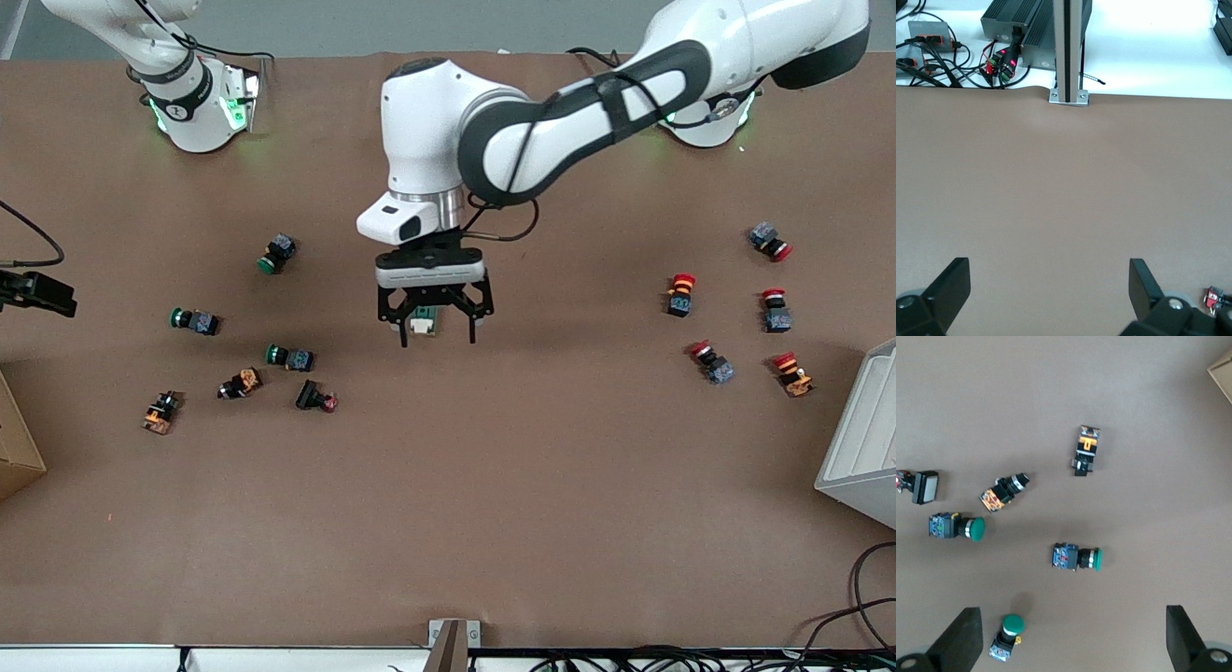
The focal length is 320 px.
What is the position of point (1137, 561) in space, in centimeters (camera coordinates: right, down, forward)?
(12.5, 9.7, 53.0)

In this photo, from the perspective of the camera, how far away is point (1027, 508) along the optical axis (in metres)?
0.523

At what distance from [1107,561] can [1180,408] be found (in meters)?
0.274

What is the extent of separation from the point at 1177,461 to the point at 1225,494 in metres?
0.099

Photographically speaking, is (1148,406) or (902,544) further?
(902,544)

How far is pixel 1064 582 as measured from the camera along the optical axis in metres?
0.550

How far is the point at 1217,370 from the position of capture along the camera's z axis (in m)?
0.420

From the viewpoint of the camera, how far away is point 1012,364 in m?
0.469

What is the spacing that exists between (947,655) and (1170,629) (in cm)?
9.3

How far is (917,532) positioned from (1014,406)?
0.871ft

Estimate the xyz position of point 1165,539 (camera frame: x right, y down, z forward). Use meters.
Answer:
(0.171, 0.060, 0.517)

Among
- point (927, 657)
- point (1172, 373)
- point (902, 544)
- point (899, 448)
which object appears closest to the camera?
point (927, 657)

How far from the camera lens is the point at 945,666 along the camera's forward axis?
120 mm

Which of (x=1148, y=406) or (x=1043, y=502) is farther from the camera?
(x=1043, y=502)

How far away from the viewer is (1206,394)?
1.489 ft

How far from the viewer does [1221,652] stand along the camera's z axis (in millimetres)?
101

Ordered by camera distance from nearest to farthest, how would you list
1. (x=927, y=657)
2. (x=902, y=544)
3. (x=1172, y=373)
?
(x=927, y=657) < (x=1172, y=373) < (x=902, y=544)

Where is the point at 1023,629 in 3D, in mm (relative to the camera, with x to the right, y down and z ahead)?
(-70, 225, 578)

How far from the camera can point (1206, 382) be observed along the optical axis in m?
0.450

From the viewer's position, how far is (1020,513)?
526 mm

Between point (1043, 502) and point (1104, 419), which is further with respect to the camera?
point (1043, 502)

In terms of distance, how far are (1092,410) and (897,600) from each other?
0.469 m

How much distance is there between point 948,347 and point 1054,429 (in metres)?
0.194
